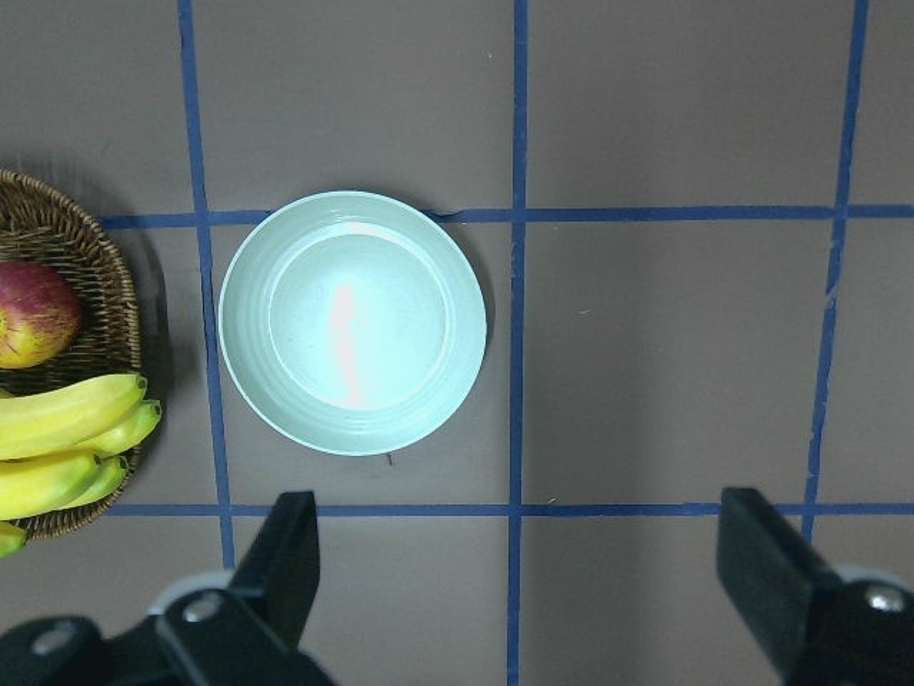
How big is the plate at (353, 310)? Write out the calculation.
Actual size ~ 19.7 cm
Edge pixels: (219, 323), (484, 323)
Size in the image = 484 - 219 = 265 px
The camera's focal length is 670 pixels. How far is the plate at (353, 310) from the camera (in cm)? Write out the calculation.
Depth = focal length * actual size / size in the image = 670 * 19.7 / 265 = 49.8 cm
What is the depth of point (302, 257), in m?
0.499
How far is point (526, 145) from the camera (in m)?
0.488
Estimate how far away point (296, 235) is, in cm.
49.1
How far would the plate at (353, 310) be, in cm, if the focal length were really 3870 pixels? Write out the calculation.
Depth = focal length * actual size / size in the image = 3870 * 19.7 / 265 = 287.7 cm
